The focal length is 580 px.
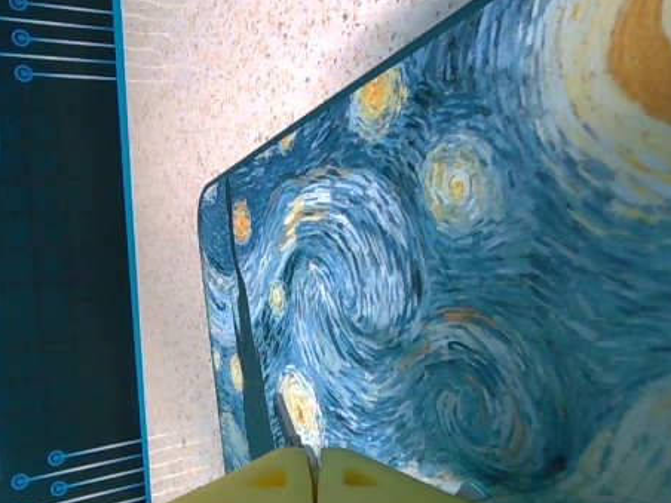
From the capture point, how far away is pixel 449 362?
9.1 cm

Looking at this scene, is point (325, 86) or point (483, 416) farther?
point (325, 86)

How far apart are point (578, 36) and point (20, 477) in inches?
28.63

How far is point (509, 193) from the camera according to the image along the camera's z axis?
3.12 inches

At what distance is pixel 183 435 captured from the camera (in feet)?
1.629

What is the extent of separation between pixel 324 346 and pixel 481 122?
60 millimetres

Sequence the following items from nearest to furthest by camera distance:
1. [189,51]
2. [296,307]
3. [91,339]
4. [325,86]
[296,307] < [325,86] < [189,51] < [91,339]

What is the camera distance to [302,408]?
133 mm

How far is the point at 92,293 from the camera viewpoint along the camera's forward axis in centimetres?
65.8

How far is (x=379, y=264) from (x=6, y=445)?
665 millimetres

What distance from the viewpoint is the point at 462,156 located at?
8.7 cm

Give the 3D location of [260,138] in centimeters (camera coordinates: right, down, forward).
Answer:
(-4.2, -6.3, 32.3)

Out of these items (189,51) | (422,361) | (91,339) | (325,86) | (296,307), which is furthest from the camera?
(91,339)

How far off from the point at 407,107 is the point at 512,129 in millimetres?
23

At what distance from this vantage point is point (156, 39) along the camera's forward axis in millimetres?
484

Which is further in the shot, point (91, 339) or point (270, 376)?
point (91, 339)

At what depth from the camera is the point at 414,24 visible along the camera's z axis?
0.684 ft

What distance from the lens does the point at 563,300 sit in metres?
0.073

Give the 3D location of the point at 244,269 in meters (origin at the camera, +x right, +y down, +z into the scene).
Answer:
(-0.025, 0.005, 0.156)

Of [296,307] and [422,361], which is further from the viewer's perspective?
[296,307]

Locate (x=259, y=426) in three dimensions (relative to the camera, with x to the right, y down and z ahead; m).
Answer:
(-0.021, 0.048, 0.156)

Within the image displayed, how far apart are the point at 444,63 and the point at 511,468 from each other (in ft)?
0.197

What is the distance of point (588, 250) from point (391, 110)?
1.73 inches
